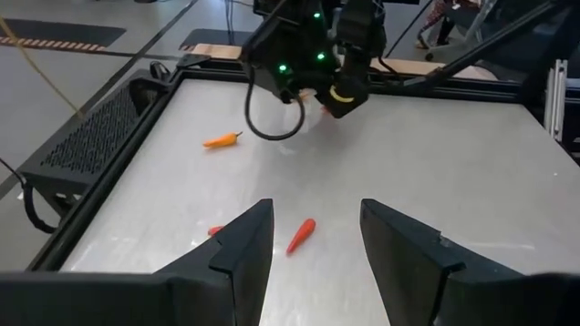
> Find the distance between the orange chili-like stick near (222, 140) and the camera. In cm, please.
That's 47.7 cm.
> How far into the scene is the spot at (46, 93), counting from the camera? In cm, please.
Maybe 204.3 cm.
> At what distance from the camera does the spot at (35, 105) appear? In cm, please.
It's 194.5 cm away.
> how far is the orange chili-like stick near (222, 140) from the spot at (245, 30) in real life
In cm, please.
Around 271.3 cm, point to point.
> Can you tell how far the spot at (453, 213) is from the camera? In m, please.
Maybe 0.406 m.
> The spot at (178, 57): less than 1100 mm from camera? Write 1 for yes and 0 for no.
0
